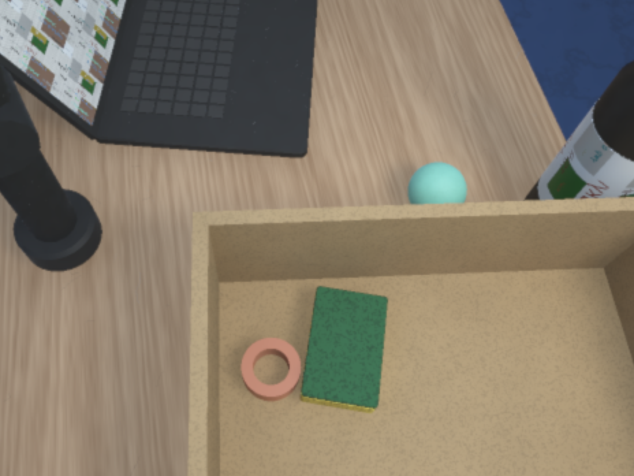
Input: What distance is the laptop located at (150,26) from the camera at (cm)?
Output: 69.8
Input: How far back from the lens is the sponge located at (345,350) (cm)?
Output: 52.2
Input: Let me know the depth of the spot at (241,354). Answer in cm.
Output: 54.1
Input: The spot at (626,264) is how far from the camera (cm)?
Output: 57.2
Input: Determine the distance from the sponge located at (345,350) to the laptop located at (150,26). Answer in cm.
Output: 44.5
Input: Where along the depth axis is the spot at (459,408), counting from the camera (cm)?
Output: 53.6
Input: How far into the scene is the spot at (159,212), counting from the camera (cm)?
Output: 60.3
